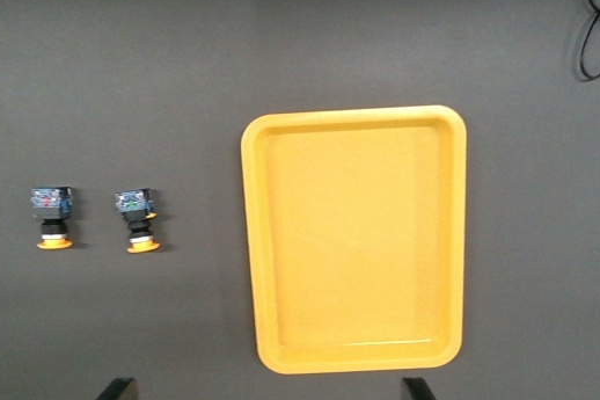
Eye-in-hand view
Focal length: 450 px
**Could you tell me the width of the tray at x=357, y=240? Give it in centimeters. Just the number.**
26.8

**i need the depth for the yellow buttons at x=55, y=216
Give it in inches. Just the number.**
22.2

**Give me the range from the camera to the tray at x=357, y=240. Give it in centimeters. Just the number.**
58.3

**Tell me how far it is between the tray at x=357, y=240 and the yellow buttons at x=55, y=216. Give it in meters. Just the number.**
0.387

